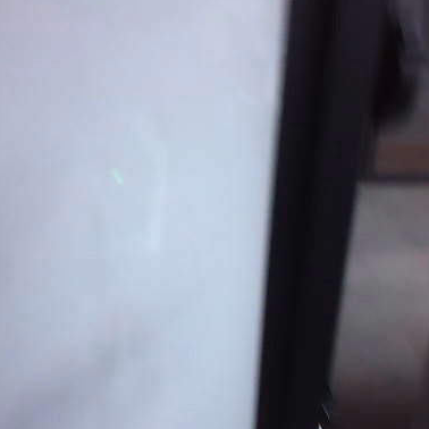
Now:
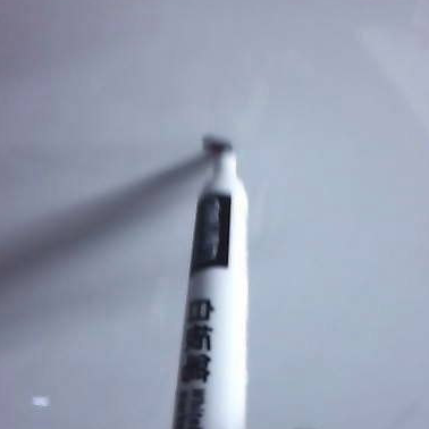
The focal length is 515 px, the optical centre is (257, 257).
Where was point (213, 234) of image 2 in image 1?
out of view
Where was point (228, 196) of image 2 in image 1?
out of view
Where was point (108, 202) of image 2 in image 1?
out of view
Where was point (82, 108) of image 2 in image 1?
out of view
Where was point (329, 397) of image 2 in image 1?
[3, 216]
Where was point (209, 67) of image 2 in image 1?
out of view
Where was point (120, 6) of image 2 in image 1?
out of view
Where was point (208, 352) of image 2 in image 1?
out of view
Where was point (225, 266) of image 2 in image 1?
out of view
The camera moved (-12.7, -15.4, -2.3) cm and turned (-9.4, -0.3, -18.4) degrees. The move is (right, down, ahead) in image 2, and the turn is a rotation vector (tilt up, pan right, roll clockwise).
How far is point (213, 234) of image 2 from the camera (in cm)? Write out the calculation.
In image 1: out of view, so can't triangulate
Depth ≈ 11.7 cm
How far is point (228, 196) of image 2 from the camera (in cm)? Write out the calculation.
In image 1: out of view, so can't triangulate
Depth ≈ 12.3 cm
